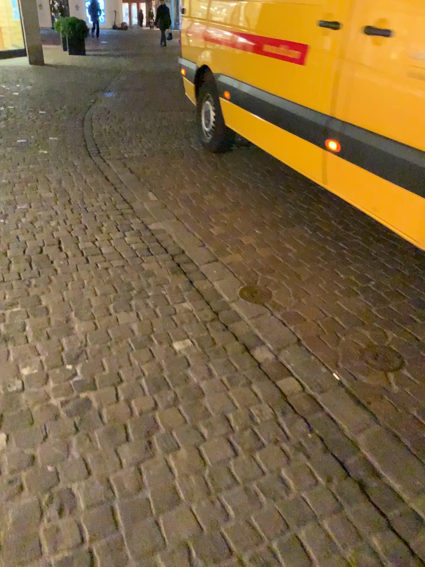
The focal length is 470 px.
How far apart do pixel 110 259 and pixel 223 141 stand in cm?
252

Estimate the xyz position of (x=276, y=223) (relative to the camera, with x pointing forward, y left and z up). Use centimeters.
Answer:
(338, -47, 38)

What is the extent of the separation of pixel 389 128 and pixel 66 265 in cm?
188

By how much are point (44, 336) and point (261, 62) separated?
2.60 meters

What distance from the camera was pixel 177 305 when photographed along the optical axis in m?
2.41

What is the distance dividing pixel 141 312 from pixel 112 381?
510 millimetres

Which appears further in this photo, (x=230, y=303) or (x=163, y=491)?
(x=230, y=303)

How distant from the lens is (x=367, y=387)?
1.92 meters

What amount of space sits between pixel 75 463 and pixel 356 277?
1820 millimetres

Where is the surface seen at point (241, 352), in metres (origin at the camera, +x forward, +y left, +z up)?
(2.11, -0.13, -0.33)

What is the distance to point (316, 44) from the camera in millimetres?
2852

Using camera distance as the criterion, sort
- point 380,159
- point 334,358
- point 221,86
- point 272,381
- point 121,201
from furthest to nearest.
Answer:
point 221,86 > point 121,201 > point 380,159 > point 334,358 > point 272,381

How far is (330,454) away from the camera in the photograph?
1.62 metres

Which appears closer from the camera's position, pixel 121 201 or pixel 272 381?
pixel 272 381

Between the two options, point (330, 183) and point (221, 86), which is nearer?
point (330, 183)

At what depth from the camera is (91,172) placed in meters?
4.28

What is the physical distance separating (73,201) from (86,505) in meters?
2.66

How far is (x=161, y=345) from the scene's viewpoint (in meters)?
2.11

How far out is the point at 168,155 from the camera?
15.9 feet

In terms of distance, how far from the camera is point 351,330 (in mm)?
2256

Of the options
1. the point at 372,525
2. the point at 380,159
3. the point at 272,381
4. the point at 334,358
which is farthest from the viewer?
the point at 380,159

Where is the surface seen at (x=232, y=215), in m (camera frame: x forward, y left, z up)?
(3.52, -0.16, 0.47)

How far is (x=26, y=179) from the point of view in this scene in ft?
13.3
